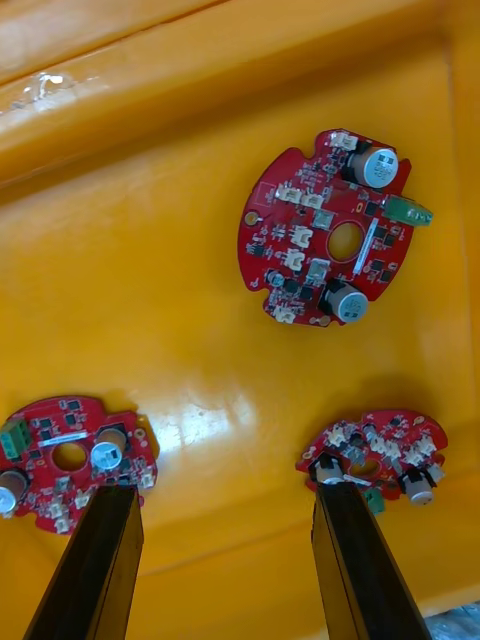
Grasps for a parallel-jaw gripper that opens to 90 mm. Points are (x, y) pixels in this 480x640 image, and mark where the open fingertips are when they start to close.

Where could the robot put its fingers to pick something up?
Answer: [[300, 336], [427, 200]]

